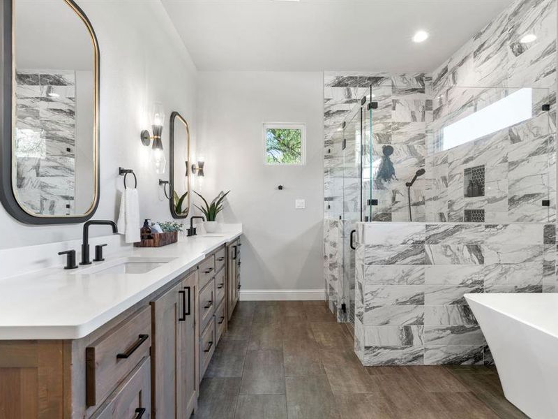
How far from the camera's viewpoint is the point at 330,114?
3996 millimetres

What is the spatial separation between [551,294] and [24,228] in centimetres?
302

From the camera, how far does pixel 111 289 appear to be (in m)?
0.95

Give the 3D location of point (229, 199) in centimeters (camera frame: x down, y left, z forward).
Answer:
(-13, 62, 396)

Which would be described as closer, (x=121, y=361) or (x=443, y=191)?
(x=121, y=361)

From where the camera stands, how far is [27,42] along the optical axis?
3.99 ft

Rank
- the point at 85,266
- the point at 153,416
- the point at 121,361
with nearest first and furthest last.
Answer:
the point at 121,361 < the point at 153,416 < the point at 85,266

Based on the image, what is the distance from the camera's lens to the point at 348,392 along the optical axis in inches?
77.1

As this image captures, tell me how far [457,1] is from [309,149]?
200 centimetres

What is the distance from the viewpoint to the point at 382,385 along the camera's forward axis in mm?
2047

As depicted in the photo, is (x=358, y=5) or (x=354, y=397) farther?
(x=358, y=5)

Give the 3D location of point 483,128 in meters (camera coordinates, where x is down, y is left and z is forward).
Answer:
(-0.66, -1.65, 2.55)

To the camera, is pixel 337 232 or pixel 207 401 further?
pixel 337 232

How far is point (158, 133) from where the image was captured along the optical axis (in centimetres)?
248

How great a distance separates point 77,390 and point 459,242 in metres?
2.43

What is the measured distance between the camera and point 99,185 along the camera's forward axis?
1.72 meters

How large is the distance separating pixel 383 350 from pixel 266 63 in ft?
10.7

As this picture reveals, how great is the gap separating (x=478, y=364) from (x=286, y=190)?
2567 mm

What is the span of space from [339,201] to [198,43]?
2.23 metres

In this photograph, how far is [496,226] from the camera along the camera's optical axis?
2345 mm

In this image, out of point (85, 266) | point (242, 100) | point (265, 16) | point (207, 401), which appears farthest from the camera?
point (242, 100)

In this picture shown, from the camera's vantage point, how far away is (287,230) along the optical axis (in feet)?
13.1

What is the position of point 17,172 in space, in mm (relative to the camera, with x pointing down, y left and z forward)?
(-140, 982, 1165)
